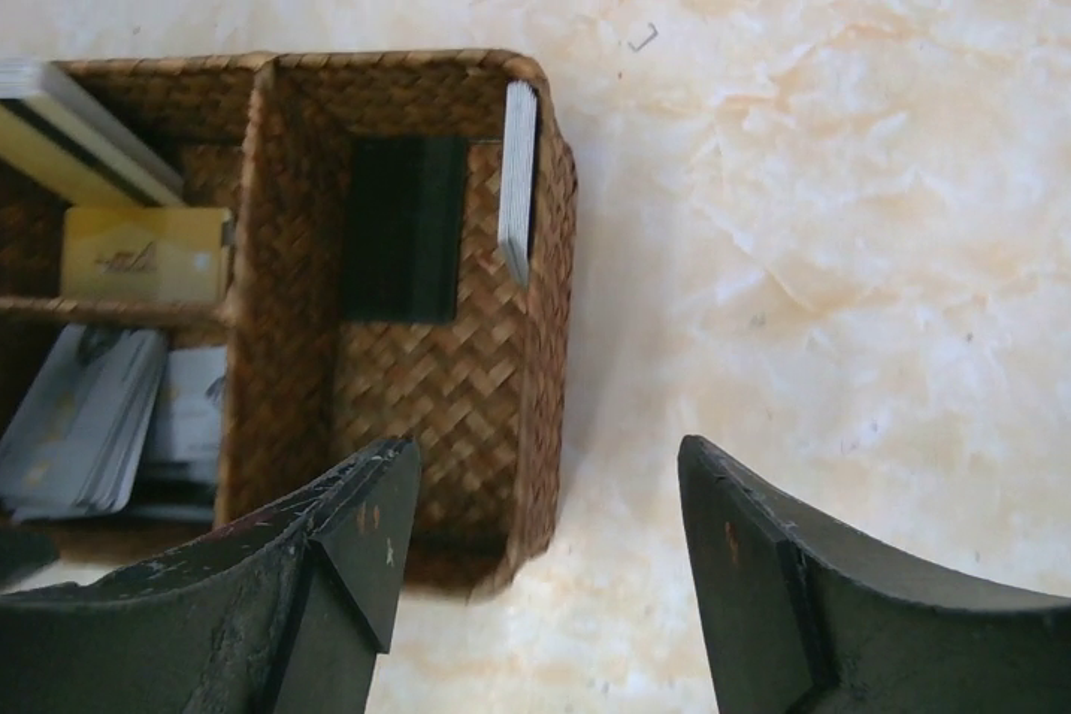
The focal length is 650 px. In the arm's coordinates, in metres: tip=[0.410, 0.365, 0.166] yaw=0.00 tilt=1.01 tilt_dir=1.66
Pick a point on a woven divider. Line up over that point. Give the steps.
Woven divider: at (253, 117)
Where the gripper would land: (592, 449)
Error right in the picture ≈ -0.114 m
Error up in the picture ≈ 0.117 m
Picture right, in the arm's axes = (cos(yaw), sin(yaw)) = (cos(0.00), sin(0.00)) = (1.000, 0.000)
Picture up, in the arm's axes = (-sin(yaw), cos(yaw)) = (0.000, 1.000)
Move = error right × picture right + error up × picture up = -0.114 × (1.000, 0.000) + 0.117 × (0.000, 1.000) = (-0.114, 0.117) m
New position = tip + move = (0.410, 0.365) + (-0.114, 0.117) = (0.296, 0.482) m
Distance to move = √((-0.114)² + 0.117²) = 0.163 m
Already lined up (within 0.02 m)? 0.163 ≥ 0.02, so no
